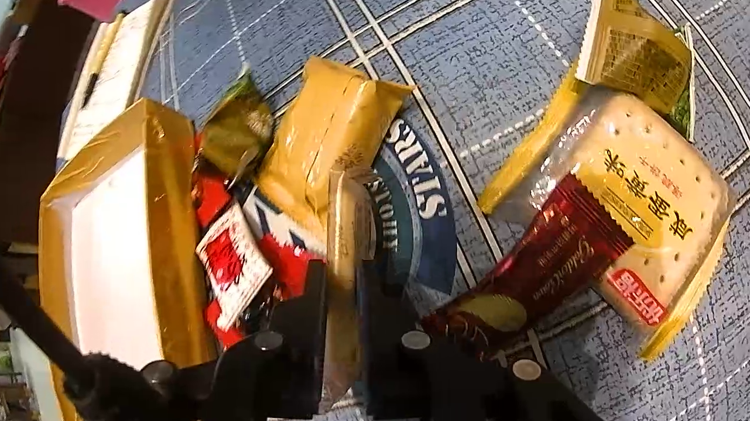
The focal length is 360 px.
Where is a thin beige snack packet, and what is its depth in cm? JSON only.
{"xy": [339, 118], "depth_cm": 14.3}
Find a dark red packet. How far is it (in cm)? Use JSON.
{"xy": [574, 240], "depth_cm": 9.5}
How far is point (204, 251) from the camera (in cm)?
18.2
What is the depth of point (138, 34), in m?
0.304
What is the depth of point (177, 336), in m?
0.160
